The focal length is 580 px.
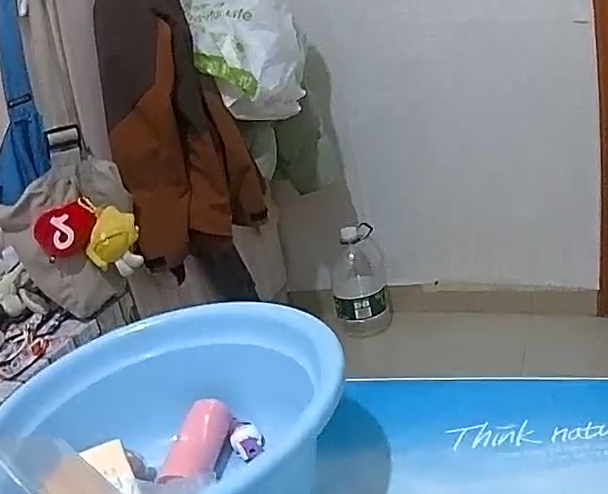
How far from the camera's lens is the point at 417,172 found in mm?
1646

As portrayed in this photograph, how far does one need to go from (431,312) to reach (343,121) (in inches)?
25.41

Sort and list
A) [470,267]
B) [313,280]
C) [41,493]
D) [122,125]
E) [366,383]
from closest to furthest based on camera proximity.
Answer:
[41,493] → [366,383] → [122,125] → [470,267] → [313,280]

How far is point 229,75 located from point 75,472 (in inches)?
38.77

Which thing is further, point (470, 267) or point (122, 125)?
point (470, 267)

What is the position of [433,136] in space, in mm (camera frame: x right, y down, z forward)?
(350, -321, 1592)

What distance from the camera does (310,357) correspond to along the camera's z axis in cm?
36.5

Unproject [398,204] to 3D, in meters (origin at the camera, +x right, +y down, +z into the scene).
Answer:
(0.275, -0.129, 1.704)

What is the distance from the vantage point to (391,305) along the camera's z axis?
69.61 inches

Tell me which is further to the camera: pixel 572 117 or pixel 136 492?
pixel 572 117

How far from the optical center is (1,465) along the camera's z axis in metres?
0.29

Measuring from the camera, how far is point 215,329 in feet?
1.45

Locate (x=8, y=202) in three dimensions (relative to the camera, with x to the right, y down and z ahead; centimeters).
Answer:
(-62.0, -12.8, 110.8)

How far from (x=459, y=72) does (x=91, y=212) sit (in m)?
0.99

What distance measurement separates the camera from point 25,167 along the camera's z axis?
1101 millimetres

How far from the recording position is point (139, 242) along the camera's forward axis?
1195mm

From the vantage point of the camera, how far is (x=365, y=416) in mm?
430

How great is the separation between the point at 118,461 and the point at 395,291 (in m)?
1.49

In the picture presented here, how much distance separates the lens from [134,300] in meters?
1.25

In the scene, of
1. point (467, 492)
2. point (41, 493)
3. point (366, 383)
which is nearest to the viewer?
point (41, 493)

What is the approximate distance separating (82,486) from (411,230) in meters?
1.49

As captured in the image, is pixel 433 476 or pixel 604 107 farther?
pixel 604 107

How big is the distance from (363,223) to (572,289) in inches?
25.23
